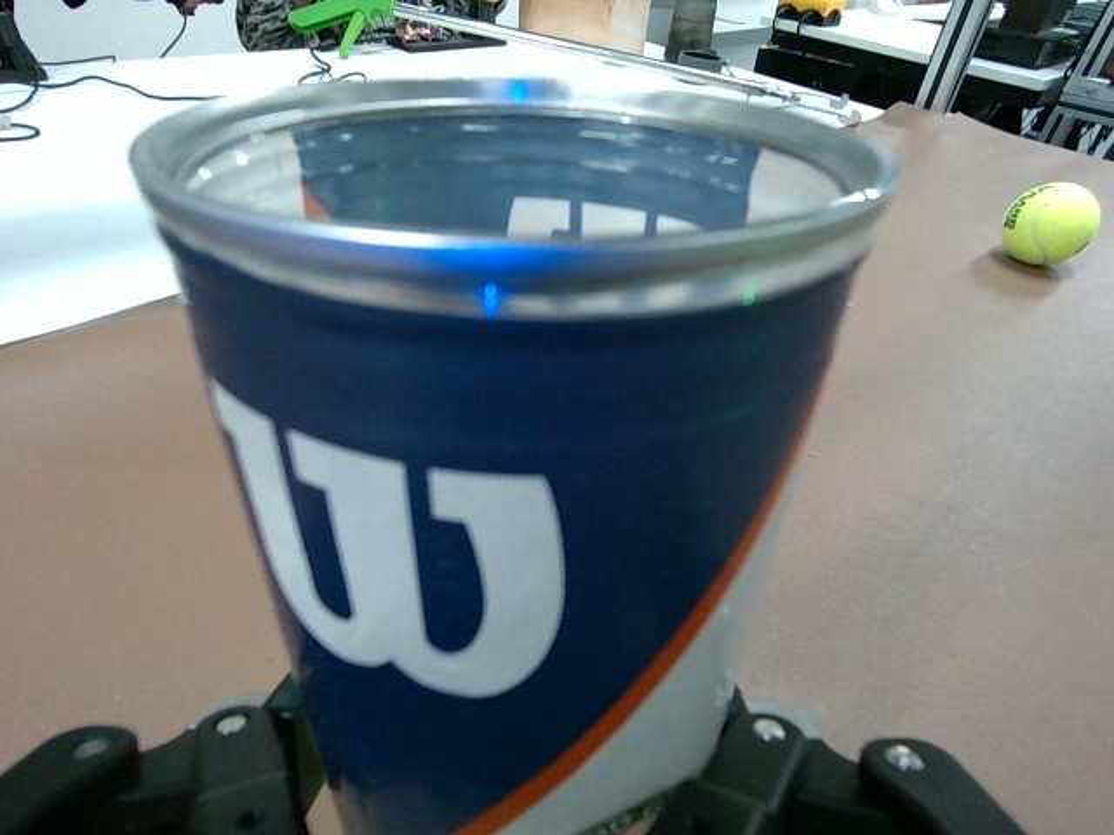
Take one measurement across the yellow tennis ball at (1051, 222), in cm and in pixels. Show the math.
Actual size ≈ 6.8 cm
Opposite edges: (1051, 183), (1051, 263)
Size in pixels = 263 − 183 = 80 px
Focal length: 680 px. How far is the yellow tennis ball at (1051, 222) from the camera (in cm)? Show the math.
Distance from the camera = focal length × actual size / size in pixels = 680 × 6.8 / 80 = 57.8 cm
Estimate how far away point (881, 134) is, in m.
0.896
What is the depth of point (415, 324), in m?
0.060
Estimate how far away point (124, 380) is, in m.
0.365
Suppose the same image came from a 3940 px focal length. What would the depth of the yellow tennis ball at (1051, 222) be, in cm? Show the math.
Distance from the camera = focal length × actual size / size in pixels = 3940 × 6.8 / 80 = 334.9 cm
